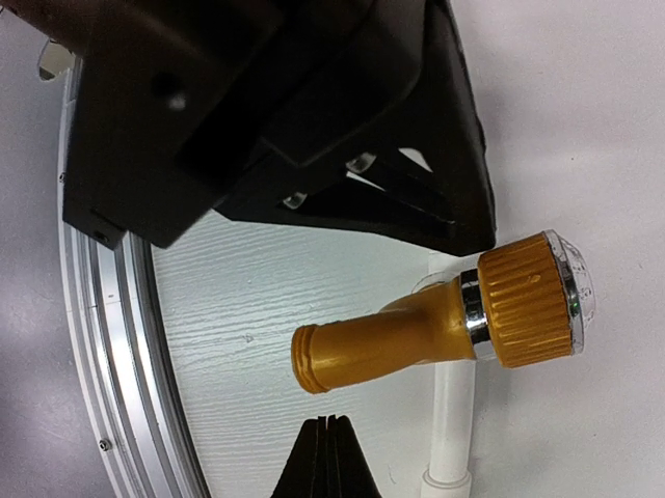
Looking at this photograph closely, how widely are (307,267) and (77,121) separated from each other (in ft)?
0.687

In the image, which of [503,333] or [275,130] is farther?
[503,333]

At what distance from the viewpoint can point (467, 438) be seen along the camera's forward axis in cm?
19.4

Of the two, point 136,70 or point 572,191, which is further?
point 572,191

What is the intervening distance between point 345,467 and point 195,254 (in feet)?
0.713

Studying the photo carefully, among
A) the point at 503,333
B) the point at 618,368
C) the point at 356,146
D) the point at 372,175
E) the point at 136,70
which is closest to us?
the point at 136,70

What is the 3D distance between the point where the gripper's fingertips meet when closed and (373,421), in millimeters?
150

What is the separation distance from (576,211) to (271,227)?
0.221 m

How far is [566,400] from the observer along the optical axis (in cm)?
20.3

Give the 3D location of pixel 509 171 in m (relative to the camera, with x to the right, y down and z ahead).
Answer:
(0.129, -0.055, 0.224)

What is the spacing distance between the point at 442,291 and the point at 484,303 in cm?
1.4

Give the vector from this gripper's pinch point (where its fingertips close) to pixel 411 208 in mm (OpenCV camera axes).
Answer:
(24, -64, 10)

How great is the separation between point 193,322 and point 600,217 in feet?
1.026

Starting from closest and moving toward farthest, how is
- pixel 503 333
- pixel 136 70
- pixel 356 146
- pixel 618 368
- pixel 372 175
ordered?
pixel 136 70
pixel 356 146
pixel 503 333
pixel 372 175
pixel 618 368

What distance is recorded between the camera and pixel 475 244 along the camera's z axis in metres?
0.102

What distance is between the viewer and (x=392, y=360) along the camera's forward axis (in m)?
0.093

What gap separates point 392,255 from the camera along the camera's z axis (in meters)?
0.232

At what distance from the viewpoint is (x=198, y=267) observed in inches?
9.99

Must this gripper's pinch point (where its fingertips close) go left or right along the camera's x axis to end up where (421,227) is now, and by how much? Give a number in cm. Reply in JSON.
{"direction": "right", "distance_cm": 2.6}

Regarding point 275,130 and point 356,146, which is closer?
point 275,130

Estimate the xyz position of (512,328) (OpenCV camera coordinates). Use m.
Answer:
(0.048, 0.020, 0.082)

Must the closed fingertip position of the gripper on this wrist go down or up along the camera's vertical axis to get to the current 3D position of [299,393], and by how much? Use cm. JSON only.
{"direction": "down", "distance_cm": 4.8}

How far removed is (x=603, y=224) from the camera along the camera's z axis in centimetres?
20.9

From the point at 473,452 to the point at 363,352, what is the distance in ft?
0.634

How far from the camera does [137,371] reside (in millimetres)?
245

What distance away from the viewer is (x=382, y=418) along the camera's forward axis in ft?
0.733

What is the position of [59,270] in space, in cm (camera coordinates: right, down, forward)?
(-24.4, 1.9, 26.8)
